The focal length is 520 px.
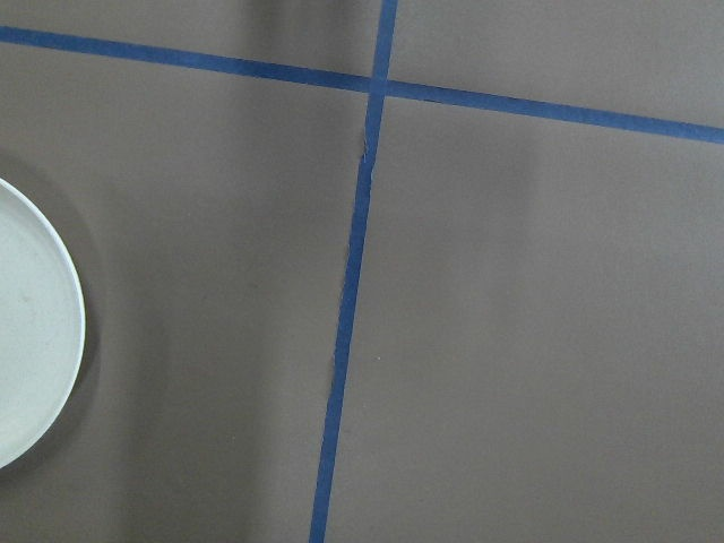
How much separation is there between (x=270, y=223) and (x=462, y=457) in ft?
0.660

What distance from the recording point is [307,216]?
34.1 cm

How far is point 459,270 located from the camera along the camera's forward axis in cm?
34.5

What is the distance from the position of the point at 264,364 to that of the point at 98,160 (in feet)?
0.556

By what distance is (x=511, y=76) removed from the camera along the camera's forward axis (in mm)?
339

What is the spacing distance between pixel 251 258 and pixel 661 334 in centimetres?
27.8

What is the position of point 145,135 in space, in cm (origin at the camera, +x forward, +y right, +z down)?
(33.5, -14.0, -8.6)

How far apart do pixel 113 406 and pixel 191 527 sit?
9.6 cm

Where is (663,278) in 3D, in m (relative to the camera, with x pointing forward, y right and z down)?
(0.349, 0.200, 0.006)

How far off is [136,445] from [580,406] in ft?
0.976

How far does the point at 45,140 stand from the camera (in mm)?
334

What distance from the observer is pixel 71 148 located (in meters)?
0.335

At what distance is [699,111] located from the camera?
13.55 inches

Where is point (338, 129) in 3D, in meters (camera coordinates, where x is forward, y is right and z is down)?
(0.338, -0.016, -0.091)

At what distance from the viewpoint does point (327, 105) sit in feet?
1.106

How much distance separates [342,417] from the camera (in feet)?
1.141

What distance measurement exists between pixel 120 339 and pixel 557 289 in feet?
0.950

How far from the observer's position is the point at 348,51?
13.22 inches
